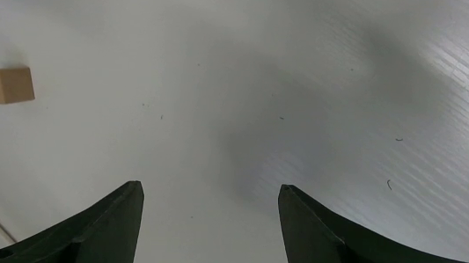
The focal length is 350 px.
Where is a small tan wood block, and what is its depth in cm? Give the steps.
Location: (3, 86)
Edges: (6, 69), (8, 103)
Span in the image = sqrt((8 - 6)^2 + (103 - 69)^2) = 34 px
Physical span ≈ 2.9 cm
Distance = focal length * physical span / span in the image = 350 * 2.9 / 34 = 29.9 cm
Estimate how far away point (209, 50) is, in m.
0.230
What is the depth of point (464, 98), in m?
0.175
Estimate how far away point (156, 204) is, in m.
0.286
